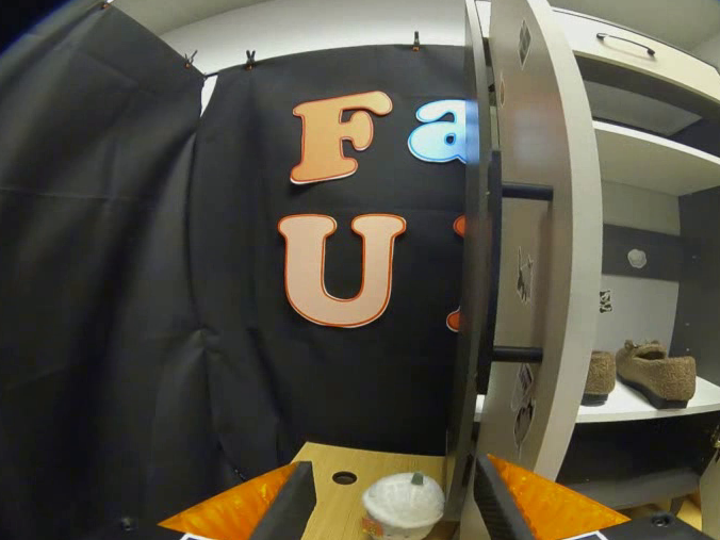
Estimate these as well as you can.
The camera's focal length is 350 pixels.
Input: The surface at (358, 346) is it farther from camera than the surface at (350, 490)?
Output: yes
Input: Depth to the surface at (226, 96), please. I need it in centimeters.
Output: 91.5 centimetres
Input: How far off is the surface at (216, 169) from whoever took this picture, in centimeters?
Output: 87.4 centimetres
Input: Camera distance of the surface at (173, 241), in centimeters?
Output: 77.9 centimetres
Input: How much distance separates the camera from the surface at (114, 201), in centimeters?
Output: 64.3 centimetres
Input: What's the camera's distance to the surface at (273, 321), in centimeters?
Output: 89.7 centimetres
